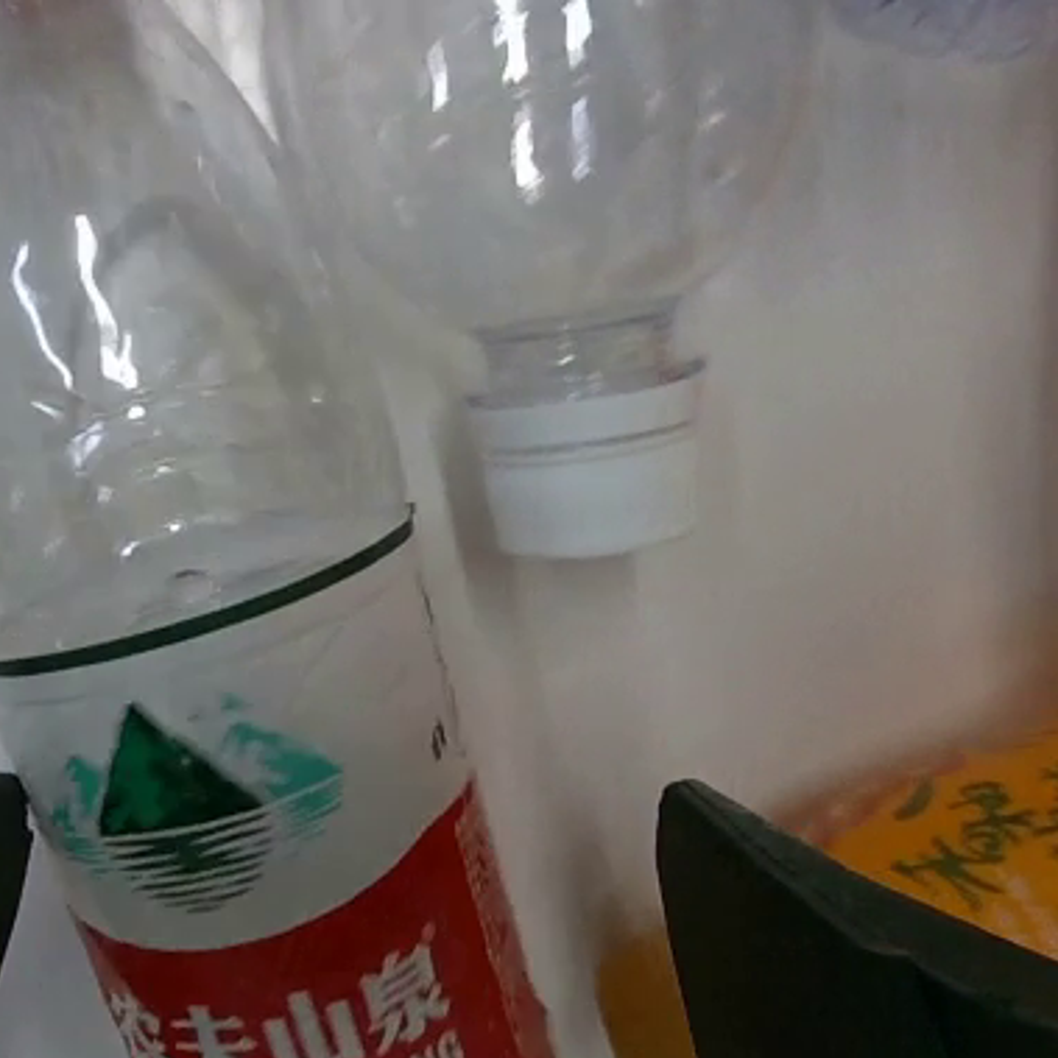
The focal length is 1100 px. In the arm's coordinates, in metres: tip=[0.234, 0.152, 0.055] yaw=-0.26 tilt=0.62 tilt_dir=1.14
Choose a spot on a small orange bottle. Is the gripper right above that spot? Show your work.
Small orange bottle: at (1025, 838)
Spot straight below the gripper: (336, 802)
Offset right in the image ~ 0.104 m
Offset up in the image ~ -0.011 m
Image right, in the arm's axes = (cos(yaw), sin(yaw)) = (cos(-0.26), sin(-0.26)) = (0.966, -0.257)
Image up, in the arm's axes = (-sin(yaw), cos(yaw)) = (0.257, 0.966)
Move = offset right * image right + offset up * image up = 0.104 * (0.966, -0.257) + (-0.011) * (0.257, 0.966) = (0.098, -0.037) m
New position = tip + move = (0.234, 0.152) + (0.098, -0.037) = (0.332, 0.115) m
Distance to move = sqrt(0.098**2 + (-0.037)**2) = 0.105 m
Lined up (within 0.02 m)? 0.105 >= 0.02, so no
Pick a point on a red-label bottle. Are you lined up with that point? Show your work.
Red-label bottle: at (274, 925)
Spot straight below the gripper: (336, 802)
Offset right in the image ~ -0.008 m
Offset up in the image ~ -0.008 m
Image right, in the arm's axes = (cos(yaw), sin(yaw)) = (cos(-0.26), sin(-0.26)) = (0.966, -0.257)
Image up, in the arm's axes = (-sin(yaw), cos(yaw)) = (0.257, 0.966)
Move = offset right * image right + offset up * image up = -0.008 * (0.966, -0.257) + (-0.008) * (0.257, 0.966) = (-0.010, -0.006) m
New position = tip + move = (0.234, 0.152) + (-0.010, -0.006) = (0.224, 0.146) m
Distance to move = sqrt((-0.010)**2 + (-0.006)**2) = 0.012 m
Lined up (within 0.02 m)? 0.012 < 0.02, so yes
